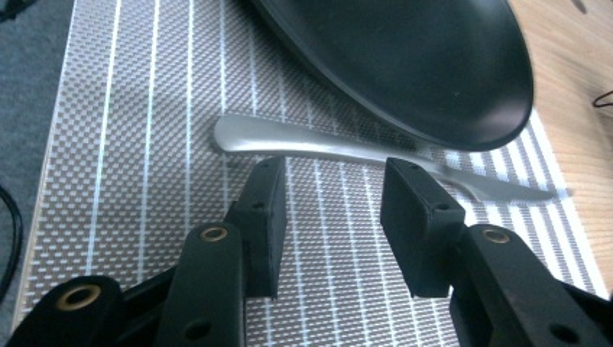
What is the depth value of pixel (x=568, y=88)? Measure in centimetres. No need to be exact. Tell me briefly. -> About 30 cm from the camera.
Is a silver utensil handle visible? Write 1 for yes and 0 for no. -> 1
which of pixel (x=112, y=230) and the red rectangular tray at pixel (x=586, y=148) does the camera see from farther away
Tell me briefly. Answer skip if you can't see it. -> skip
